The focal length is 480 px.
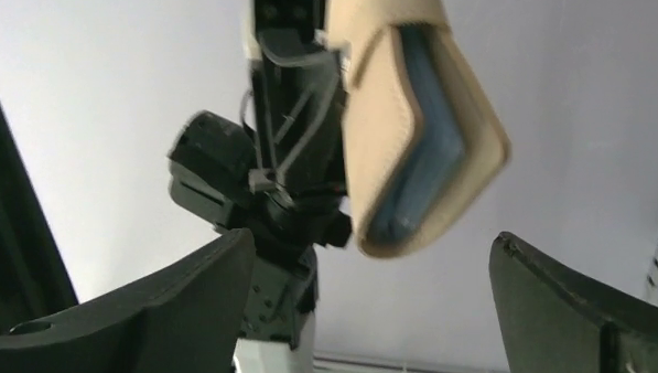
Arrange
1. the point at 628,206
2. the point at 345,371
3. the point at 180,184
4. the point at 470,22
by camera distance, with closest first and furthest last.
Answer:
the point at 180,184
the point at 470,22
the point at 628,206
the point at 345,371

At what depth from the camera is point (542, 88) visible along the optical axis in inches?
20.95

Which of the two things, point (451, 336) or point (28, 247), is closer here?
point (451, 336)

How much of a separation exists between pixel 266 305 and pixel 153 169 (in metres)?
0.443

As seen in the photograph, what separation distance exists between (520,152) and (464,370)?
39.1 centimetres

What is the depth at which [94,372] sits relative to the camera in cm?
7.0

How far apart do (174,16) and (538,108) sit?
45.4 centimetres

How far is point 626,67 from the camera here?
0.498 m

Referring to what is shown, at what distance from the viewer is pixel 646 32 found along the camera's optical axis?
1.564 feet

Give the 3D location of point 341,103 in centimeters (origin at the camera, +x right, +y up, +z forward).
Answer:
(0.5, 3.2, 18.6)

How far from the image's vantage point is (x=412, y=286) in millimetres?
710

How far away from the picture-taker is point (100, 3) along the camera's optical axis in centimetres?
61.4

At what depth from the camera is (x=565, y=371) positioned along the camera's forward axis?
8.5cm

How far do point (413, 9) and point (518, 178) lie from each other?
51.7cm

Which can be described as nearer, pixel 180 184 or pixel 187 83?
pixel 180 184

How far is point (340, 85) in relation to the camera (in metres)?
0.181

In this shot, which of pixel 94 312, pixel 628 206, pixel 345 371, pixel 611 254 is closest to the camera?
pixel 94 312

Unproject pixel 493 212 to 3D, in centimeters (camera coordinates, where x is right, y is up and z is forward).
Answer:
(22.2, -3.5, 62.2)

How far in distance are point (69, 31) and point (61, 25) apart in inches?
0.47

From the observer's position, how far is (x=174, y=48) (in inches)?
24.32

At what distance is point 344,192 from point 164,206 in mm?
555

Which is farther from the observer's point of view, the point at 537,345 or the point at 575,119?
the point at 575,119

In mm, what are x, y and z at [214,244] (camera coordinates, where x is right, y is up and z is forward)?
(-31, -16, 134)
